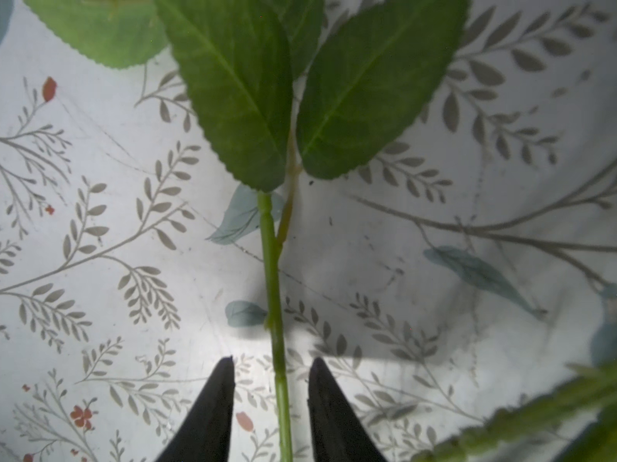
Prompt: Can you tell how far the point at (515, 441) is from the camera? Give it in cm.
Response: 10.7cm

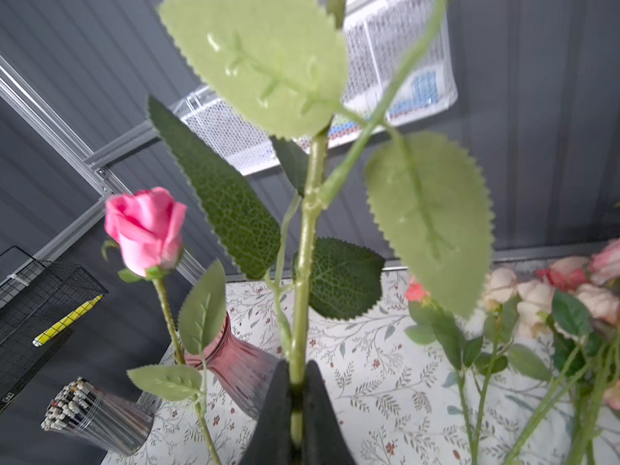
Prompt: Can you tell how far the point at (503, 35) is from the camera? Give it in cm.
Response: 32.3cm

